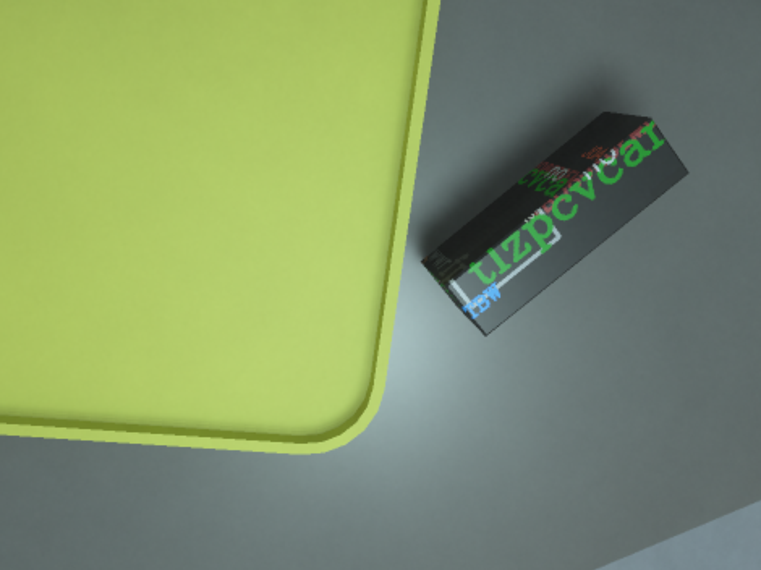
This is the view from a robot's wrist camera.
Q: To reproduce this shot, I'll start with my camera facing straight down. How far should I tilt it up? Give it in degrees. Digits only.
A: 17
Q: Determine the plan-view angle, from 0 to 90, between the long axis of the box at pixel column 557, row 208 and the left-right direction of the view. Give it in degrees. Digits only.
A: 38
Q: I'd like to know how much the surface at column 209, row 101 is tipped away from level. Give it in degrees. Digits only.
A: 0
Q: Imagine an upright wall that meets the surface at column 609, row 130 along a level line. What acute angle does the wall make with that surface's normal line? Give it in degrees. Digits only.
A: 90
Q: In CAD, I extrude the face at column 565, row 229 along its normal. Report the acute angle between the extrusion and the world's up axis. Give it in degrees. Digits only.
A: 0
